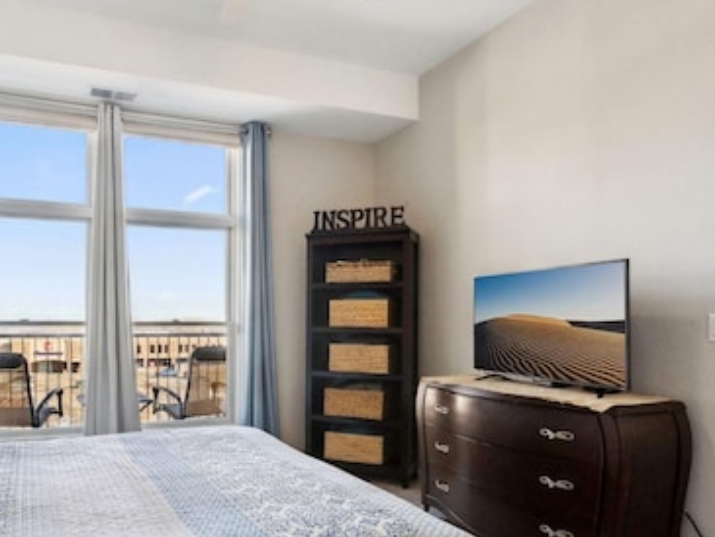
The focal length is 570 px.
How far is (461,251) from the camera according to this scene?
3846 mm

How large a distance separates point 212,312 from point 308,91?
5.50 feet

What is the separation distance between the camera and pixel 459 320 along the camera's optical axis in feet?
12.6

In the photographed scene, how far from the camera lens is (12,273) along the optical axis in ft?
11.2

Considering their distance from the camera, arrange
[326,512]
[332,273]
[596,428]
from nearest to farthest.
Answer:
[326,512], [596,428], [332,273]

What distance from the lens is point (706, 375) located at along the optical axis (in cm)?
253

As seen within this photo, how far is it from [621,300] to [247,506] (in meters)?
1.79

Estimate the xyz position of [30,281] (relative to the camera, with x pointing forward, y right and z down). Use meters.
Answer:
(3.47, -2.16, 0.08)

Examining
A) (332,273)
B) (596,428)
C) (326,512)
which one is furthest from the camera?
(332,273)

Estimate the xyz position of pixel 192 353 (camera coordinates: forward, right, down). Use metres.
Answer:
(3.93, -1.19, 0.62)

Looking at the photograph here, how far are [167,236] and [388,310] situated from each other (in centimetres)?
166

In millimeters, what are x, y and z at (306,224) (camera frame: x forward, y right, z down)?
(4397, -411, -328)

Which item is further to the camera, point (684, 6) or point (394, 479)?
point (394, 479)

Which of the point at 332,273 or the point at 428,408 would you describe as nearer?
the point at 428,408

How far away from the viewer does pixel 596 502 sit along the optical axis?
2282 mm

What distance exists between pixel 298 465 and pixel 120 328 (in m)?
2.07

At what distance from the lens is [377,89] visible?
13.4 ft

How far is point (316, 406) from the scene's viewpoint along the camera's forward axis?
156 inches

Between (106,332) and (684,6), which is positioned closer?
(684,6)

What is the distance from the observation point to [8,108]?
11.1ft

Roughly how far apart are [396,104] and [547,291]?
6.27 ft

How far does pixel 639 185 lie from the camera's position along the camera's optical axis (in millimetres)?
2849

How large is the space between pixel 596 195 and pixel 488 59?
120 cm
